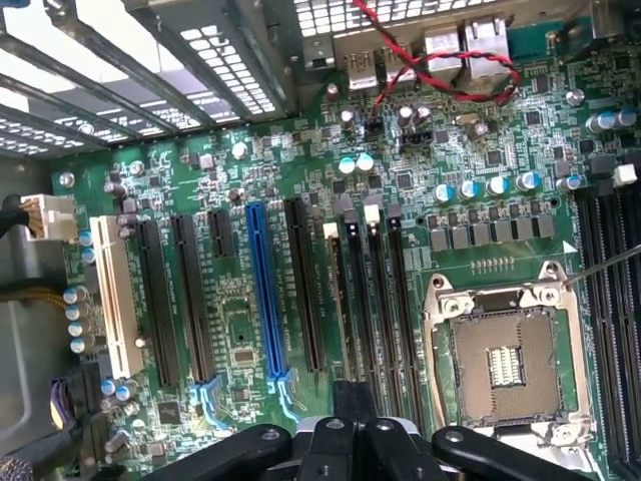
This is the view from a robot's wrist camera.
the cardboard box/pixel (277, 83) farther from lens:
cardboard box not found
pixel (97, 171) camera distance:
21.8 cm
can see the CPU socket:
yes
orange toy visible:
no
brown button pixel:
no brown button in this image
